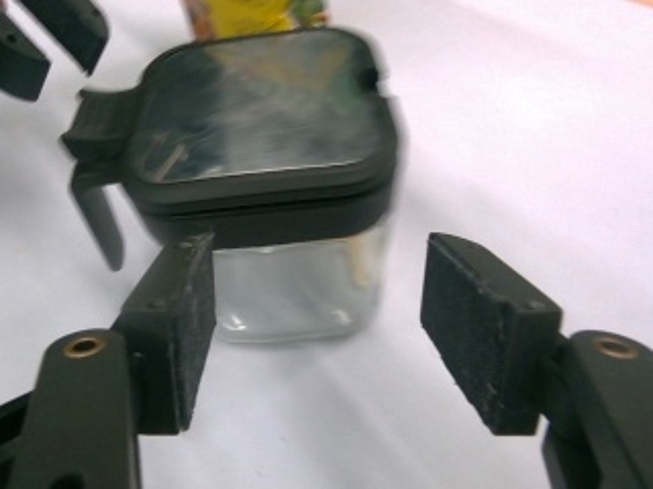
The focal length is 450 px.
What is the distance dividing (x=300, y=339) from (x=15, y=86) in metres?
0.14

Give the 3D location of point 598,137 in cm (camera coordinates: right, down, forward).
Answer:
(13.7, -5.4, 23.8)

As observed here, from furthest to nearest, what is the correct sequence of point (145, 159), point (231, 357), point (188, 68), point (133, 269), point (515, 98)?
point (515, 98), point (133, 269), point (231, 357), point (188, 68), point (145, 159)

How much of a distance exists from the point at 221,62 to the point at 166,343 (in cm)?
10.2

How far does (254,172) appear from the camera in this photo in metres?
0.11

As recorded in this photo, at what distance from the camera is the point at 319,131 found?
117 millimetres

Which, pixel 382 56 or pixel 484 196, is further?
pixel 382 56

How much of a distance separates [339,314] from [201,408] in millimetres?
64

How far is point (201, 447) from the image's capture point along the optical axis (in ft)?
0.50

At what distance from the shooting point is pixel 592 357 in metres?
0.07

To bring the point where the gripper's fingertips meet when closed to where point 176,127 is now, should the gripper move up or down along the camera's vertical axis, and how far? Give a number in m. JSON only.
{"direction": "up", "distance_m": 0.039}

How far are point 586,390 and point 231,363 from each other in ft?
0.43

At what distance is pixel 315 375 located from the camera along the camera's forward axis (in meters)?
0.17

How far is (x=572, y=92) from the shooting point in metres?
0.26

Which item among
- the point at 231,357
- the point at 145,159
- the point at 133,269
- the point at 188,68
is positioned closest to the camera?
the point at 145,159

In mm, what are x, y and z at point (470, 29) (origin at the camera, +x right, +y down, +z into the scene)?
(96, -145, 306)

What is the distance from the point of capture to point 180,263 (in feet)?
0.27

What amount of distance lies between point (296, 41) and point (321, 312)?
0.330 ft

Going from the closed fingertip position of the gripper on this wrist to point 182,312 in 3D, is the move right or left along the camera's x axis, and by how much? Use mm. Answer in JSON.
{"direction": "left", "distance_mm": 22}

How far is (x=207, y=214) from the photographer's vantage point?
10.8cm

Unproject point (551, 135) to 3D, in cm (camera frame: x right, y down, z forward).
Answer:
(11.6, -5.6, 24.0)

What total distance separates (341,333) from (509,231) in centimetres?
8.9

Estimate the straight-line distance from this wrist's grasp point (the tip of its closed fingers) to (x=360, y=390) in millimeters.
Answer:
69

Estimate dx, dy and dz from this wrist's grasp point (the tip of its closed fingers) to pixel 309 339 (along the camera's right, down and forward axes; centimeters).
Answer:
(-0.5, 3.1, 6.2)

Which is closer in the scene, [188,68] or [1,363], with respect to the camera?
[188,68]

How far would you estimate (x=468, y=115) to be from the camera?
25.2 cm

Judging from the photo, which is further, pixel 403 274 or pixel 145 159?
pixel 403 274
